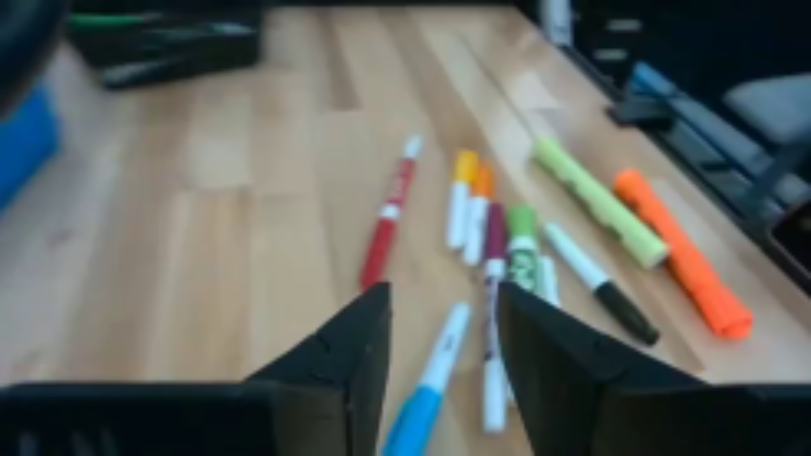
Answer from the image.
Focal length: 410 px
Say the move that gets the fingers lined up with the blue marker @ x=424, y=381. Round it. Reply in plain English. Slide 0 cm to the left and 7 cm down.
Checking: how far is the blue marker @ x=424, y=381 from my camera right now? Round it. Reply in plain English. Looks like 18 cm.
